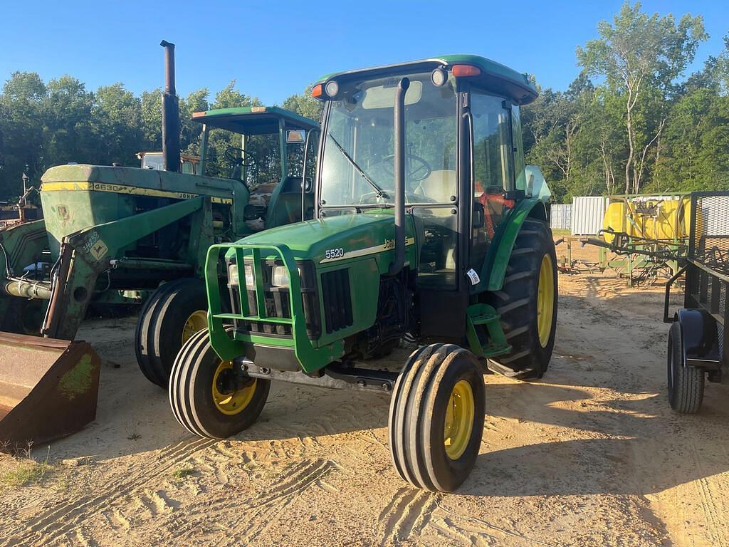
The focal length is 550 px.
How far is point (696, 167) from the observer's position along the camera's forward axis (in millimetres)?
32125

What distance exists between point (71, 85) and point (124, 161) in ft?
47.3

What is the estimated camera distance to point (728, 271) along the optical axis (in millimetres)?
4590

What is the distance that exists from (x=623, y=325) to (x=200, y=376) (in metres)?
6.19

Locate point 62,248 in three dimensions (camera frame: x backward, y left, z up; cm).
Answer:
(-422, 234, 19)

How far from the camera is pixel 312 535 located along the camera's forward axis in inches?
106

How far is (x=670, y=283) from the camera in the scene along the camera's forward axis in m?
5.16

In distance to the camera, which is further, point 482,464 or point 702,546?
point 482,464

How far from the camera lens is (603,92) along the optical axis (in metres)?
36.8

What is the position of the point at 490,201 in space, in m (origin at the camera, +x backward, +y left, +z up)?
(-4.48, -1.04, 0.59)

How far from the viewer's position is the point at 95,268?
4414 millimetres

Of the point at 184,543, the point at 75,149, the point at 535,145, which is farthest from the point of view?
the point at 535,145

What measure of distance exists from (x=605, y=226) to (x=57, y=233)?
1265 cm

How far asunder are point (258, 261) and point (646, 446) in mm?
2885

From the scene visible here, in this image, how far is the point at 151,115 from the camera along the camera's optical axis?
32188 millimetres

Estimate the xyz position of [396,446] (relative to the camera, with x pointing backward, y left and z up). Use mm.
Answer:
(-2943, -175, -934)

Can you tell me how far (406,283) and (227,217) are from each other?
3161mm

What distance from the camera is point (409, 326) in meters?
3.94

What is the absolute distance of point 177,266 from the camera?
5473 mm

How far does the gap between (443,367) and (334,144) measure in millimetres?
2160

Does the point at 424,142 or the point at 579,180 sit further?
the point at 579,180

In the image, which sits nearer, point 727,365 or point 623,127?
point 727,365

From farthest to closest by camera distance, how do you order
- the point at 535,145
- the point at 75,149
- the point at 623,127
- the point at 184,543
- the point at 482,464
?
the point at 535,145 → the point at 623,127 → the point at 75,149 → the point at 482,464 → the point at 184,543
